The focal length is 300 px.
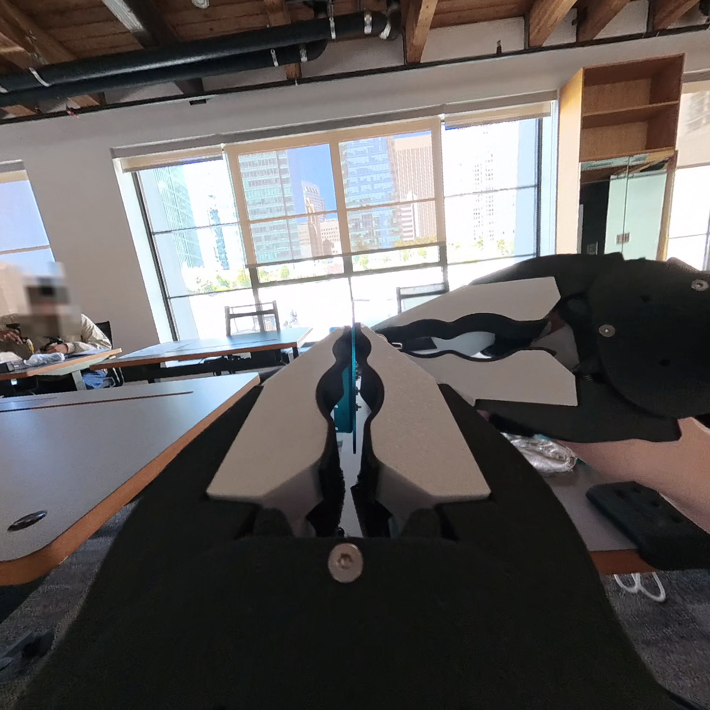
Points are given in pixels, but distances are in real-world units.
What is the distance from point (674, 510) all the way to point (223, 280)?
14.008 ft

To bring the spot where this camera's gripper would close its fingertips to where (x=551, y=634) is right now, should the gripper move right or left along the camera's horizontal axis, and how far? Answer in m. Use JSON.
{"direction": "right", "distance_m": 0.029}

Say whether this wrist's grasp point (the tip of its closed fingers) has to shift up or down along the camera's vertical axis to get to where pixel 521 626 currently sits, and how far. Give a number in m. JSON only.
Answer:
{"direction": "down", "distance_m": 0.054}

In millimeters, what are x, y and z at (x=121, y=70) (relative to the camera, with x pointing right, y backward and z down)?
(-1916, -2448, -2336)

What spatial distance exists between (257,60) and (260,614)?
3690mm

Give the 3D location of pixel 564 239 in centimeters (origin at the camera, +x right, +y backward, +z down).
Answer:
(233.2, -331.0, -128.0)

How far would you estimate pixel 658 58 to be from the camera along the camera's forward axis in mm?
2803

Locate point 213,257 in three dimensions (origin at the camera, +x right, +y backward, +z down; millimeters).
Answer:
(-1821, -3825, -1251)

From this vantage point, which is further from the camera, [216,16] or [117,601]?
[216,16]

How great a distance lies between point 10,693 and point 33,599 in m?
0.383

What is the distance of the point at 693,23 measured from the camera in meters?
2.954

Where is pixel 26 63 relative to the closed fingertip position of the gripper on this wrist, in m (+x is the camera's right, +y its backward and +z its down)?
(-2.773, -2.362, -2.447)

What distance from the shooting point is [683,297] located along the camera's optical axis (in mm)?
126

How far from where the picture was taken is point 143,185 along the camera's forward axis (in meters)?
3.598

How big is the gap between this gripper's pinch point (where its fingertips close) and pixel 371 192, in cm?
399.9

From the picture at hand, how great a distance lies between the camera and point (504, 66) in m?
3.058

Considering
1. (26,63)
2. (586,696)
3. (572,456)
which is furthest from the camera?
(26,63)

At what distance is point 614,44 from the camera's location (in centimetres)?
291.3

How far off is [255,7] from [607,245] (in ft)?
13.589

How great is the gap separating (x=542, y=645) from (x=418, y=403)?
0.176 ft

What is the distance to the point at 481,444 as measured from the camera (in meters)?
0.075

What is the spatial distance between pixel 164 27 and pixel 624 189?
4.650 meters

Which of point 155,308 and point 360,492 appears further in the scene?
point 155,308

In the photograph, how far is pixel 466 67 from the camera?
3.065m

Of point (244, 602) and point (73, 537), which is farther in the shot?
point (73, 537)

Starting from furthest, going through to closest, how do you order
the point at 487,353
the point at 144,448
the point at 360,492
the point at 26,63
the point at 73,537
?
1. the point at 26,63
2. the point at 144,448
3. the point at 73,537
4. the point at 487,353
5. the point at 360,492

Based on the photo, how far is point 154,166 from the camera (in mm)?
3380
